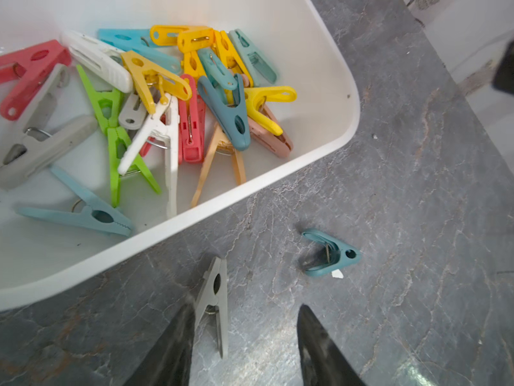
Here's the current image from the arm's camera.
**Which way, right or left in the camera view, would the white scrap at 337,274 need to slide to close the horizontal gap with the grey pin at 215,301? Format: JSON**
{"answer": "left"}

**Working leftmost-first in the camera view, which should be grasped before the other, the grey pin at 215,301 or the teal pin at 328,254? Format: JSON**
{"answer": "the grey pin"}

